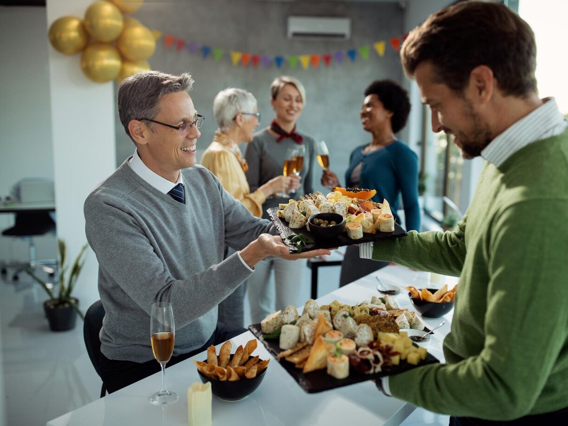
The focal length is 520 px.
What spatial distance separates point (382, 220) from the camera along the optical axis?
5.85ft

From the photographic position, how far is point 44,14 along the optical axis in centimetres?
588

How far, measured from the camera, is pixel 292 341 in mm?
1377

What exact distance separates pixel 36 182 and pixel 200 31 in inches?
106

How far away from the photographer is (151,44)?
437cm

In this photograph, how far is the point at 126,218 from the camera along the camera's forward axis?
5.75 ft

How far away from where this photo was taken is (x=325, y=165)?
300cm

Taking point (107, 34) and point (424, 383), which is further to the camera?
point (107, 34)

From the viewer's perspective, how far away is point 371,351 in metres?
1.28

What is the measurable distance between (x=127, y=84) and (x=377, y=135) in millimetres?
1913

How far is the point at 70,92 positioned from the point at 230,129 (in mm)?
1570

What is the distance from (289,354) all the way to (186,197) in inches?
35.6

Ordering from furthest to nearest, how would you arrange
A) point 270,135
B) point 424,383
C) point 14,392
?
point 270,135
point 14,392
point 424,383

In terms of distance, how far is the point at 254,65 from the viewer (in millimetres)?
6670

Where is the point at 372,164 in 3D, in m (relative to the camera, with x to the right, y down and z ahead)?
(0.56, -0.31, 3.27)

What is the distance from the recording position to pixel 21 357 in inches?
145

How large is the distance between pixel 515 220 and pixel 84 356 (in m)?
3.40

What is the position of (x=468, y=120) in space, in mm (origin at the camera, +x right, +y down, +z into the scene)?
(421, -212, 1190)

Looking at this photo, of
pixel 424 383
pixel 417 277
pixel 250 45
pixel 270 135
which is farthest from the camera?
pixel 250 45

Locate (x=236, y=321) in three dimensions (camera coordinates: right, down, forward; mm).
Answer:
(-300, 681, 3291)

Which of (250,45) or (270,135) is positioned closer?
(270,135)

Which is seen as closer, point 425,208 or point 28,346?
point 28,346

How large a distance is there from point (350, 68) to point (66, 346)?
485 centimetres
